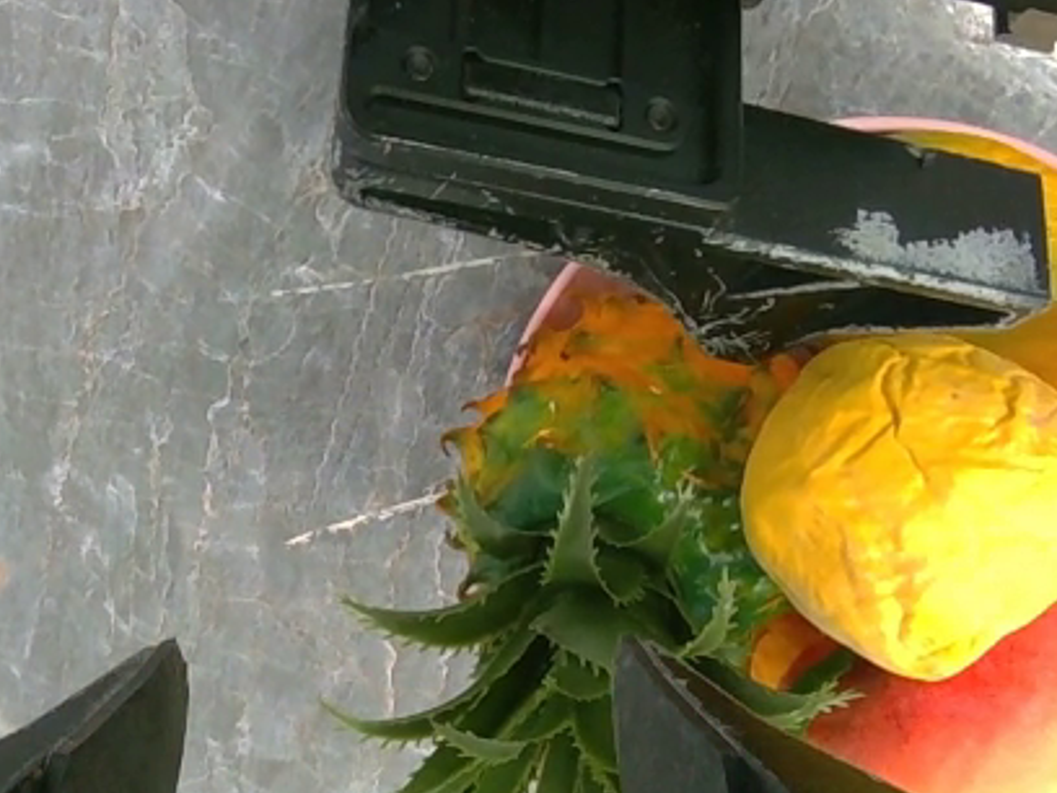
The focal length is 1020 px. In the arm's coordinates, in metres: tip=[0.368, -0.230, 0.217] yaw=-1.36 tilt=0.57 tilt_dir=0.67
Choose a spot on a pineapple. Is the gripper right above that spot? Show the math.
Pineapple: at (558, 581)
Going straight down, the gripper lands at: (516, 468)
Gap right in the picture ≈ 0.016 m
Gap up in the picture ≈ -0.013 m
Picture right, in the arm's axes = (cos(yaw), sin(yaw)) = (cos(-1.36), sin(-1.36)) = (0.209, -0.978)
Picture up, in the arm's axes = (-sin(yaw), cos(yaw)) = (0.978, 0.209)
Move = gap right × picture right + gap up × picture up = 0.016 × (0.209, -0.978) + (-0.013) × (0.978, 0.209) = (-0.009, -0.018) m
Goal = tip + move = (0.368, -0.230) + (-0.009, -0.018) = (0.359, -0.248) m
Length of the move = √((-0.009)² + (-0.018)²) = 0.02012 m
Lined up (within 0.02 m)? 0.02012 ≥ 0.02, so no
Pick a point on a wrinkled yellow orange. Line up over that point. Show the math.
Wrinkled yellow orange: at (926, 498)
Going straight down, the gripper lands at: (516, 468)
Gap right in the picture ≈ 0.079 m
Gap up in the picture ≈ 0.015 m (as if seen from straight overhead; perspective puts the point's pixel below the landing spot)
Picture right, in the arm's axes = (cos(yaw), sin(yaw)) = (cos(-1.36), sin(-1.36)) = (0.209, -0.978)
Picture up, in the arm's axes = (-sin(yaw), cos(yaw)) = (0.978, 0.209)
Move = gap right × picture right + gap up × picture up = 0.079 × (0.209, -0.978) + 0.015 × (0.978, 0.209) = (0.031, -0.074) m
Goal = tip + move = (0.368, -0.230) + (0.031, -0.074) = (0.399, -0.304) m
Length of the move = √(0.031² + (-0.074)²) = 0.080 m
Lined up already (within 0.02 m)? 0.080 ≥ 0.02, so no
